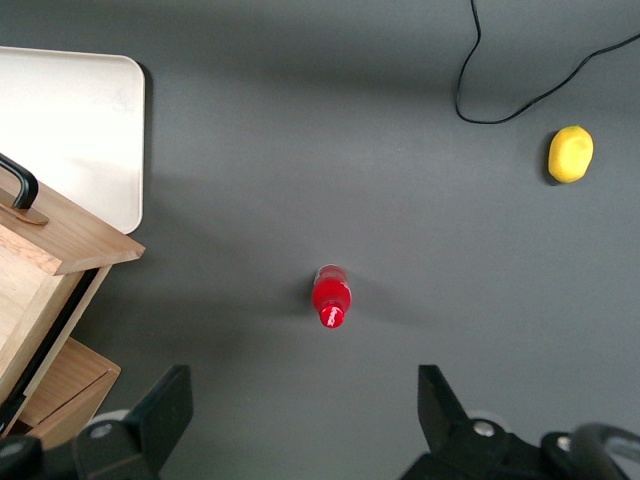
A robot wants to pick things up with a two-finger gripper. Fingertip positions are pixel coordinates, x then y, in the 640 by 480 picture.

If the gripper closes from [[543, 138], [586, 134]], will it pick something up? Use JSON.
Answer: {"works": true}

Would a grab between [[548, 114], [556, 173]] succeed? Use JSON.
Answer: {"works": false, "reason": "finger_hits_object"}

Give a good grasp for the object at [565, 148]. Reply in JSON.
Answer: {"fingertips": [[561, 125], [565, 185]]}

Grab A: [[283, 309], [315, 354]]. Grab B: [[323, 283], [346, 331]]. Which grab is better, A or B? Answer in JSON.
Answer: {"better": "B", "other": "misses"}

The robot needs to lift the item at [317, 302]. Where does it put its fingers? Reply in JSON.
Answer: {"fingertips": [[310, 310], [352, 312]]}

